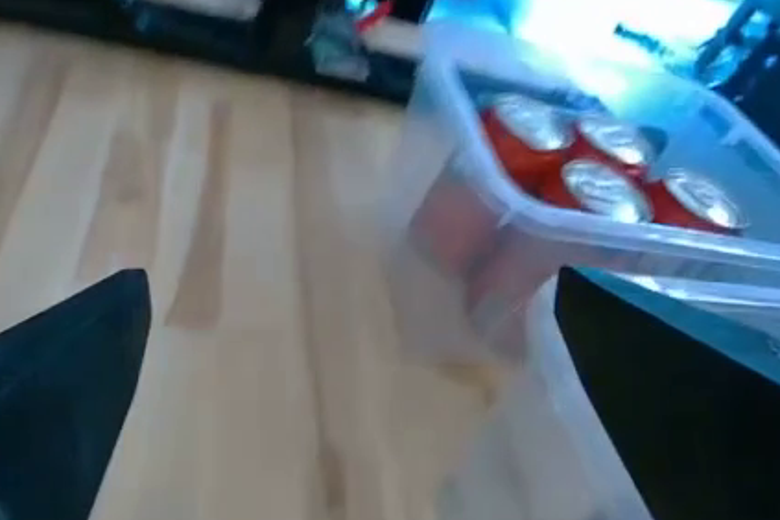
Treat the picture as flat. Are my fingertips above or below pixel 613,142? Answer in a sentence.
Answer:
The fingertips appear below pixel 613,142 in the picture.
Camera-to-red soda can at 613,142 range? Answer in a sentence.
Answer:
The camera is 389 mm from the red soda can at 613,142.
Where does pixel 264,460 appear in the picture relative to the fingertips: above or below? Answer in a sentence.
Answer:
In the picture, pixel 264,460 is below the fingertips.
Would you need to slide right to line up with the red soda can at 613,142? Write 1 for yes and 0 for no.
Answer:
1
